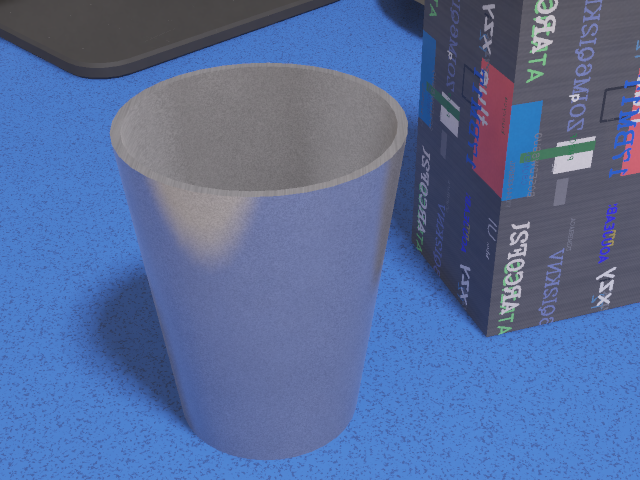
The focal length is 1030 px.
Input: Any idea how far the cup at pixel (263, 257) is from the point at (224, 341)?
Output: 3.6 centimetres
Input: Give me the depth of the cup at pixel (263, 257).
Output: 27.9 centimetres
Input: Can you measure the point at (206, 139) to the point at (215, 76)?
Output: 2.1 centimetres
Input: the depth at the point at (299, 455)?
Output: 33.6 centimetres
